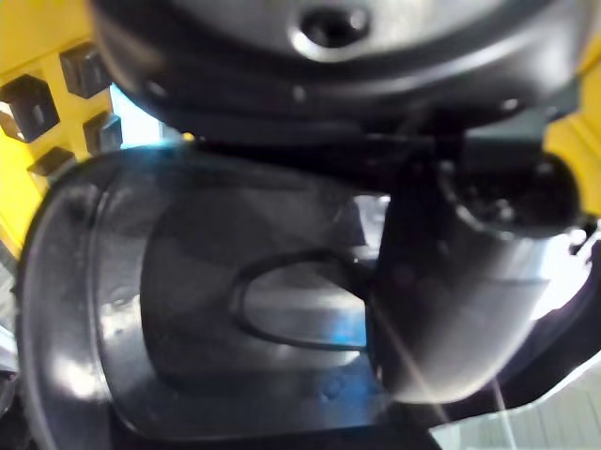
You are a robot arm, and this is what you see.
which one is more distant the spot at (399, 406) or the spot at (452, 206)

the spot at (399, 406)

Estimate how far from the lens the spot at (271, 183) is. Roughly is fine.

approx. 73 mm

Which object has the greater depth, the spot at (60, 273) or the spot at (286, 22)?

the spot at (60, 273)

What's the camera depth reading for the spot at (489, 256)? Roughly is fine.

approx. 38 mm

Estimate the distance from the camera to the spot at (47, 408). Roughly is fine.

approx. 57 mm

